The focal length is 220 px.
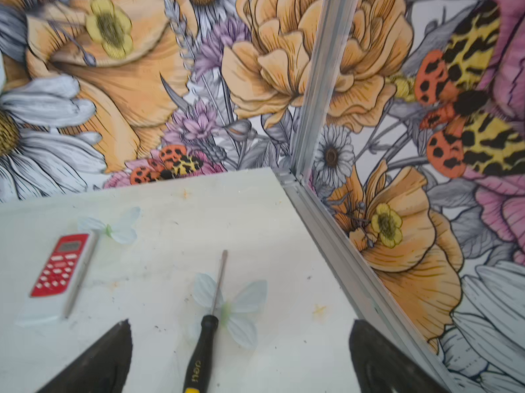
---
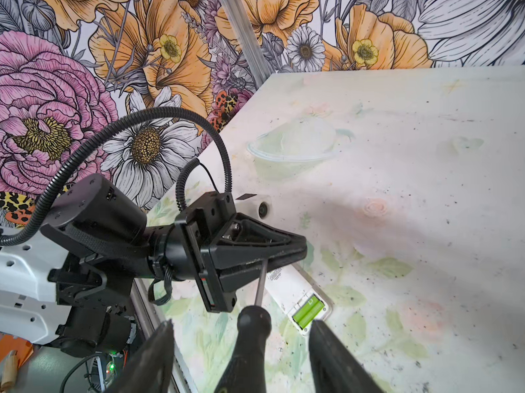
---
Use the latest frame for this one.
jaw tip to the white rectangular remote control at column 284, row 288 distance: 264 millimeters
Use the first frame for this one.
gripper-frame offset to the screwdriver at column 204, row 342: Left 39 millimeters / down 153 millimeters / forward 98 millimeters
